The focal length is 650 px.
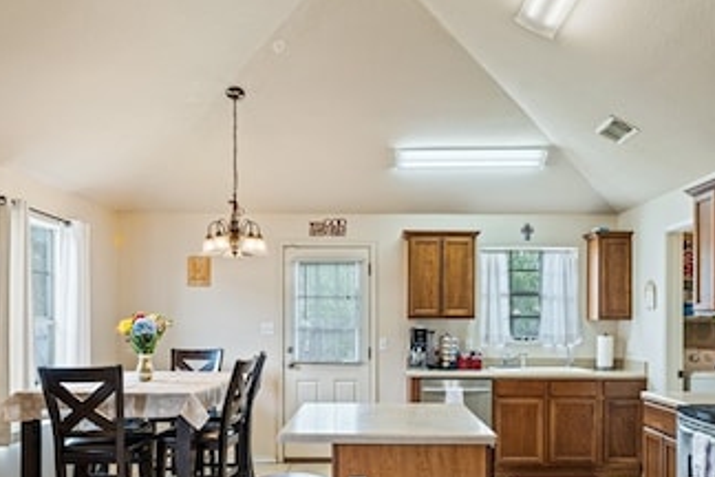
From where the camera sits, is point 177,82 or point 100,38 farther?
point 177,82

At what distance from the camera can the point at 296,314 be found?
609 cm

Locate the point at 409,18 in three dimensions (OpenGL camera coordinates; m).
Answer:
(0.32, 1.32, -4.20)

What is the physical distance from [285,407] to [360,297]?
124 cm

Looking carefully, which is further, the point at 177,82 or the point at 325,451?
the point at 325,451

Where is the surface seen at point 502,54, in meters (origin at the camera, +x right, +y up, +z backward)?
(0.89, 1.10, -4.15)

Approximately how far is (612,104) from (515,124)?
1.04m

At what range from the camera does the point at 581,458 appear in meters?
5.14

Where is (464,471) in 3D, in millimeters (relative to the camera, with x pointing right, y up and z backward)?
(414, -901, -2421)

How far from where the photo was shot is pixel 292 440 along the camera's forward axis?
2.41m

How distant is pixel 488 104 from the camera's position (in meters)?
4.87

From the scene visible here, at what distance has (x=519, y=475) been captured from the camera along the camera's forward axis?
5170 mm

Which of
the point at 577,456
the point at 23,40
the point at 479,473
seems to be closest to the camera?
the point at 479,473

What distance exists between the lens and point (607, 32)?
11.0 feet

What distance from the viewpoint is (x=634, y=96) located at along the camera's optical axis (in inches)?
152

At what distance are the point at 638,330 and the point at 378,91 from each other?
2966mm

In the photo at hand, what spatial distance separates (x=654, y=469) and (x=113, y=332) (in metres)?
4.64

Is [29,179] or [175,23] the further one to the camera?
[29,179]

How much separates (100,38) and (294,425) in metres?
2.27

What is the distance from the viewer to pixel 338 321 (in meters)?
6.07

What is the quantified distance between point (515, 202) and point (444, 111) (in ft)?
4.65

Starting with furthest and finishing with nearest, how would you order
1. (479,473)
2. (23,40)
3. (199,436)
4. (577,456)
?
(577,456)
(199,436)
(23,40)
(479,473)

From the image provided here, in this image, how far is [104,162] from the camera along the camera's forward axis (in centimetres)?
509
